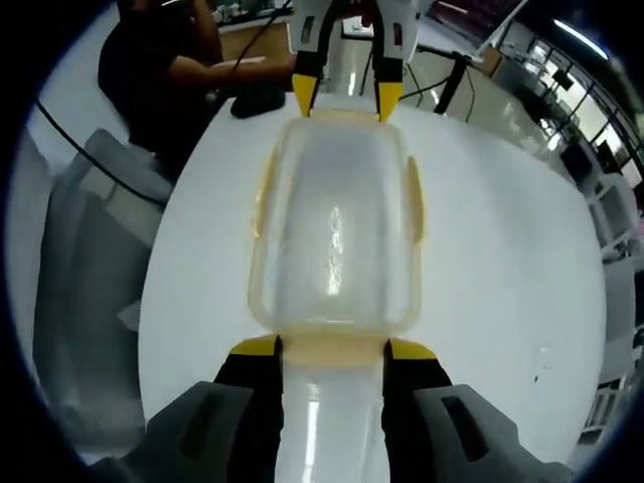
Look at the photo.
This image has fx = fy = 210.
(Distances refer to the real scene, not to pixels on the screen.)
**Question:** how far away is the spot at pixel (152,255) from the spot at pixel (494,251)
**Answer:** roughly 0.469 m

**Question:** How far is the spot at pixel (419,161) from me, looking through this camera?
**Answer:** roughly 0.279 m

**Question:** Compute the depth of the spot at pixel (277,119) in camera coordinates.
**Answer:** roughly 0.300 m

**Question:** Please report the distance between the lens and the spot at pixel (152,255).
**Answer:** roughly 0.212 m

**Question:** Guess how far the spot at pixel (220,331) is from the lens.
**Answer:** roughly 0.189 m

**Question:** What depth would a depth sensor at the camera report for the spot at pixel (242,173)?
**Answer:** roughly 0.258 m

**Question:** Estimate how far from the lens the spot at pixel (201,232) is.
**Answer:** roughly 0.226 m

